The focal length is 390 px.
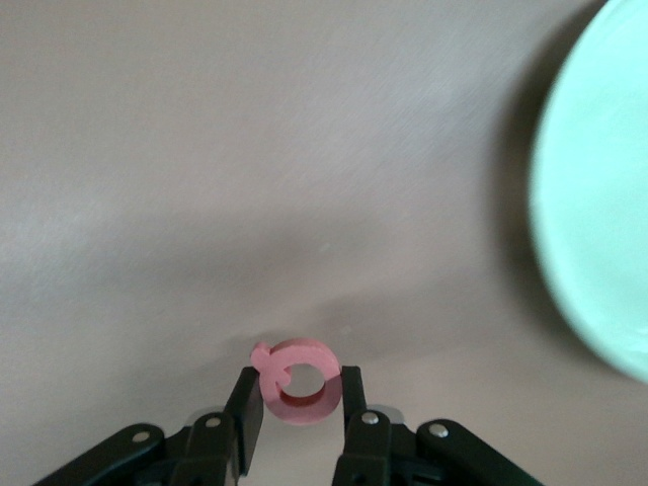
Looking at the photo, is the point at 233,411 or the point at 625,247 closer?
the point at 233,411

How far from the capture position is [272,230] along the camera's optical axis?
18.3 cm

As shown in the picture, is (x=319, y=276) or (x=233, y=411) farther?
(x=319, y=276)

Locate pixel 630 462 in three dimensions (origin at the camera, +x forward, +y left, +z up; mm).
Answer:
(210, -164, -118)

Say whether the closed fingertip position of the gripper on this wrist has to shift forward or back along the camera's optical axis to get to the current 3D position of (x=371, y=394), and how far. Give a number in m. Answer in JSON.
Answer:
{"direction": "forward", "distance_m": 0.034}

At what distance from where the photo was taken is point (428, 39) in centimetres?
17.4

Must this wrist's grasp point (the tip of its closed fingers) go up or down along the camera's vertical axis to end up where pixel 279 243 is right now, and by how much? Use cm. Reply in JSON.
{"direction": "up", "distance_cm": 6.0}

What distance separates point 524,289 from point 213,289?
15.2cm

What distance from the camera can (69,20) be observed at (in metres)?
0.166

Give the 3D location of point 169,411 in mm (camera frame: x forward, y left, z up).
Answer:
(194, 78, -83)

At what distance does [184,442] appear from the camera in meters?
0.113

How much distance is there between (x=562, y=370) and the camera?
0.200 meters

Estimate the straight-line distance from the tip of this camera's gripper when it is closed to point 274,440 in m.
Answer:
0.056

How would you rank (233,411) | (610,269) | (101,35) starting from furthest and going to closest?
(610,269), (101,35), (233,411)

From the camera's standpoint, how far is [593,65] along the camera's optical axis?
17.2cm

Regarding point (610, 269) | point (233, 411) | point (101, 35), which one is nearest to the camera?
point (233, 411)

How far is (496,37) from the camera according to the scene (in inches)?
6.89

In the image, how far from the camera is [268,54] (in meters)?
0.172

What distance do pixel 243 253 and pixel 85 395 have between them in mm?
106

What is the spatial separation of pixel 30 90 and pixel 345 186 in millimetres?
144

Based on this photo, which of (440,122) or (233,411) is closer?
(233,411)

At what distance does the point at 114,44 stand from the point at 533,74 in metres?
0.187

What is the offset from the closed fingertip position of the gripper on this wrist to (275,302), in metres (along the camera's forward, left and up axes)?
(0.024, 0.013, 0.032)

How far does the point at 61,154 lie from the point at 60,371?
103mm

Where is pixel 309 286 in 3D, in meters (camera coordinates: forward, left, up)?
(0.188, 0.008, -0.020)

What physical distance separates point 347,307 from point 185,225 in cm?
8.5

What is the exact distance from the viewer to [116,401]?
192 millimetres
